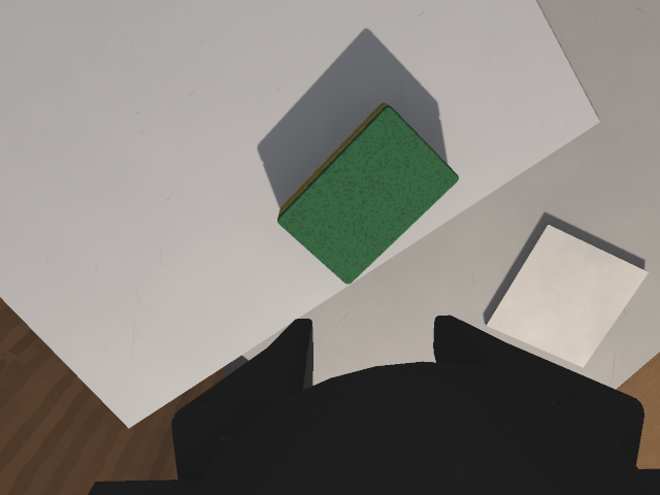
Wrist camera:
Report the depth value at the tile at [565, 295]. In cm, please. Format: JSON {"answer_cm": 39}
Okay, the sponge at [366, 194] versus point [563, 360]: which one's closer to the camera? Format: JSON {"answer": "sponge at [366, 194]"}
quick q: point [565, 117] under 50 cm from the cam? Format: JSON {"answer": true}
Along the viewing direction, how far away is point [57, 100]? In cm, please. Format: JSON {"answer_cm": 35}
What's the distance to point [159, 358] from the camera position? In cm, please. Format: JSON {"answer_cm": 41}
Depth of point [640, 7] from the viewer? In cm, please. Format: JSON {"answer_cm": 34}
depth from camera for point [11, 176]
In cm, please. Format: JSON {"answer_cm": 36}
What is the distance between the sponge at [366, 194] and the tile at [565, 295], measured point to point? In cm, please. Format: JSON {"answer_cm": 17}
